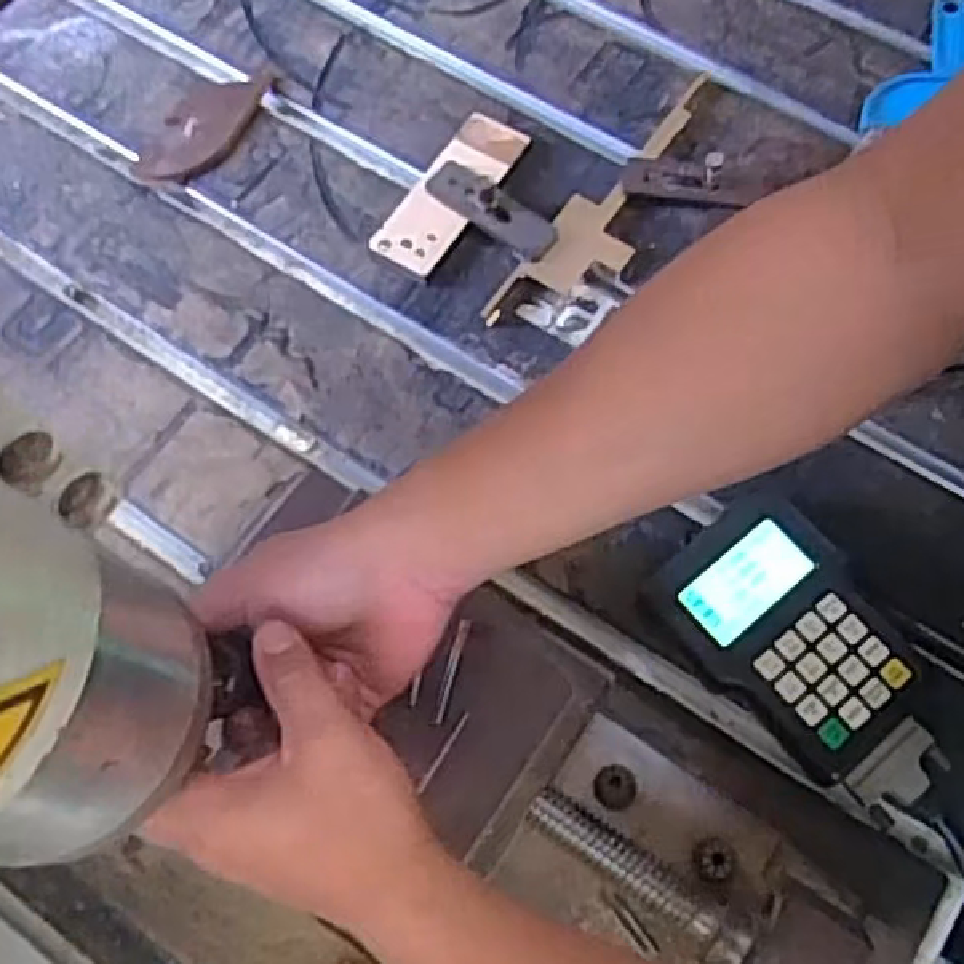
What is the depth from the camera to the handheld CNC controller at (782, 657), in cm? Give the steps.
Edges: (695, 536), (893, 734)
True span parallel to the image plane ≈ 16.0 cm
Apparent span = √((893 − 695)² + (734 − 536)²) = 280 px
Focal length ≈ 1020 px
Depth = focal length × true span ÷ apparent span = 1020 × 16.0 ÷ 280 = 58.3 cm
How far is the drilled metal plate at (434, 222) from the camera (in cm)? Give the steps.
Edges: (505, 124), (393, 266)
True span parallel to the image plane ≈ 12.5 cm
Apparent span = √((505 − 393)² + (266 − 124)²) = 181 px
Depth = focal length × true span ÷ apparent span = 1020 × 12.5 ÷ 181 = 70.4 cm
